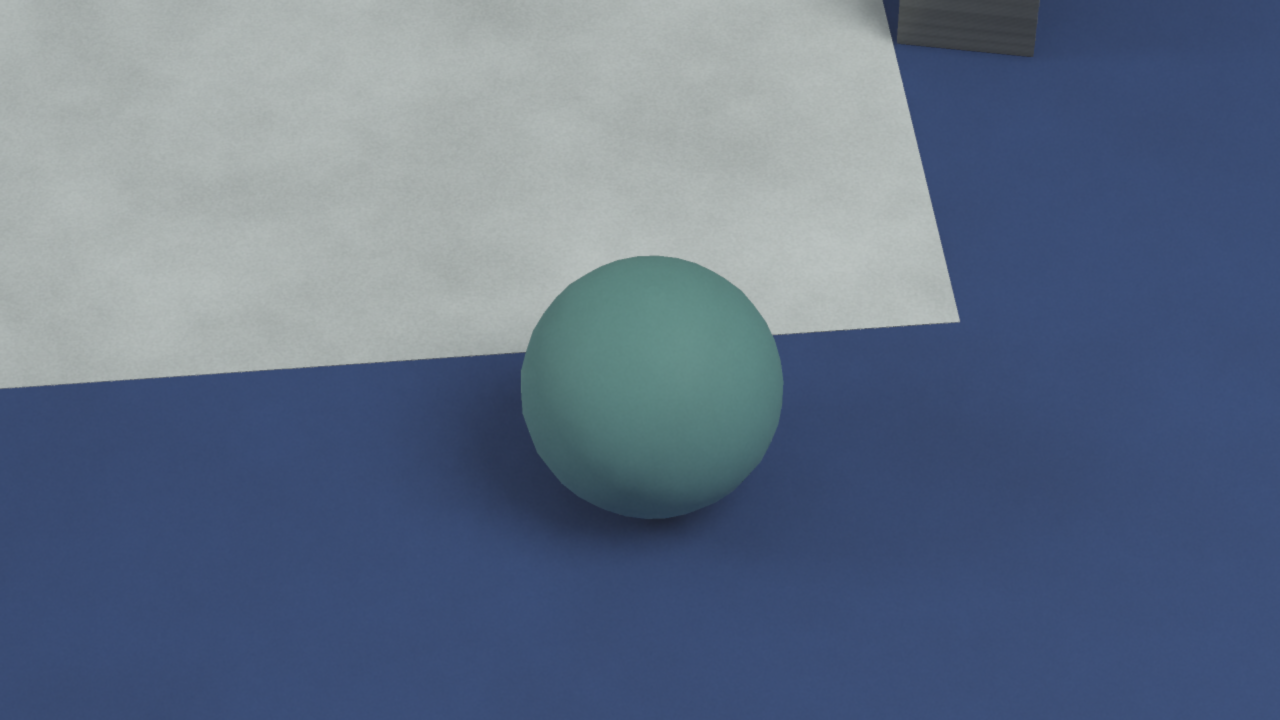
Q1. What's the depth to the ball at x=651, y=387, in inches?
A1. 36.9

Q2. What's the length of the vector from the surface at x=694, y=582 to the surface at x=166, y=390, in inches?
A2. 5.2

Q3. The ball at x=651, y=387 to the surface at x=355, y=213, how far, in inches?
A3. 5.3

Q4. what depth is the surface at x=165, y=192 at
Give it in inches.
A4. 41.3

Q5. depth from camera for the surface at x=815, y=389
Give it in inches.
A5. 39.6

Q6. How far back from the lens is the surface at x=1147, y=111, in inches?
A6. 42.4

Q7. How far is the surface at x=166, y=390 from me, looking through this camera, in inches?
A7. 39.5

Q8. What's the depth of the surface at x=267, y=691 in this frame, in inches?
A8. 36.9

